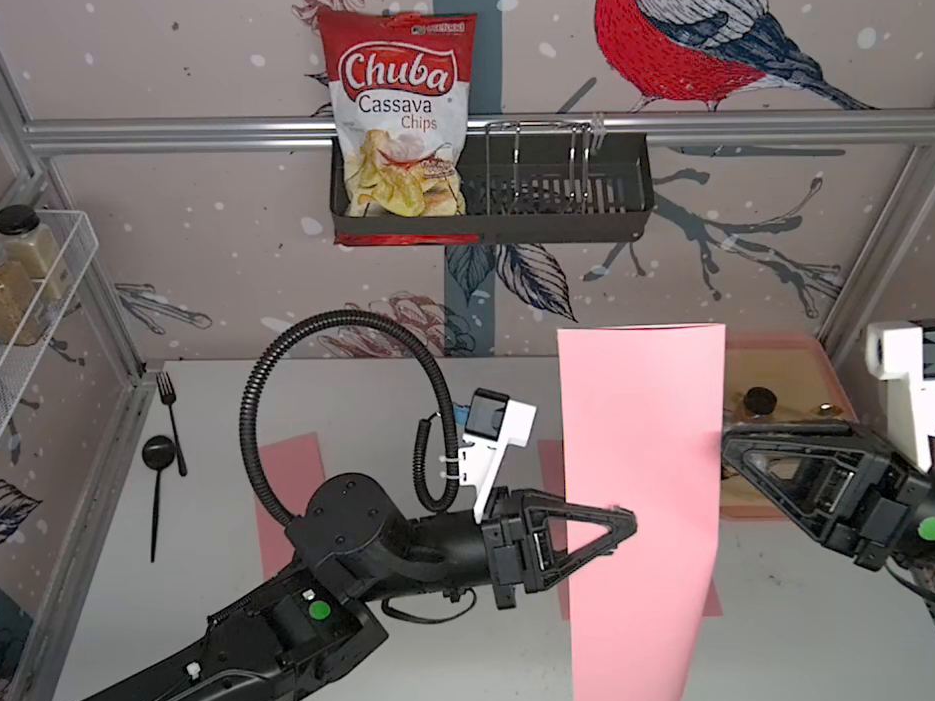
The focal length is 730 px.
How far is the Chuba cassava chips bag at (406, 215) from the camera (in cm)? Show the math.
Endpoints: (347, 215), (464, 215)
Actual span ≈ 14.4 cm
Span in pixels = 464 - 347 = 117 px
Distance = focal length · actual span / span in pixels = 730 · 14.4 / 117 = 89.8 cm
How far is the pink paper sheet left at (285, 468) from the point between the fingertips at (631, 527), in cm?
69.2
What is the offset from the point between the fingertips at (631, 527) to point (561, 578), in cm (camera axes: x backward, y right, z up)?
0.4, -5.1, -3.6
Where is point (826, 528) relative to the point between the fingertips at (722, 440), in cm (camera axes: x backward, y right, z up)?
3.2, 5.1, -5.3
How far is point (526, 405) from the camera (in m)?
0.509
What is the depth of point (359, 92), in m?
0.841
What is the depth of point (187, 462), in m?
1.109
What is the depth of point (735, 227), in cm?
111.9
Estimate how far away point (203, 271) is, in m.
1.155
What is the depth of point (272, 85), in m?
0.922
